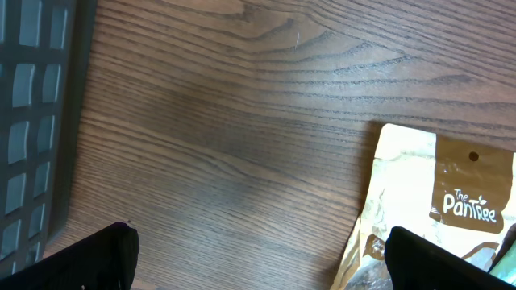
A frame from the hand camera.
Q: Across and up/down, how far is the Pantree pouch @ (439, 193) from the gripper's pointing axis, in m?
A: right by 0.133 and down by 0.043
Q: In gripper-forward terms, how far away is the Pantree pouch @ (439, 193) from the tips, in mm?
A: 85
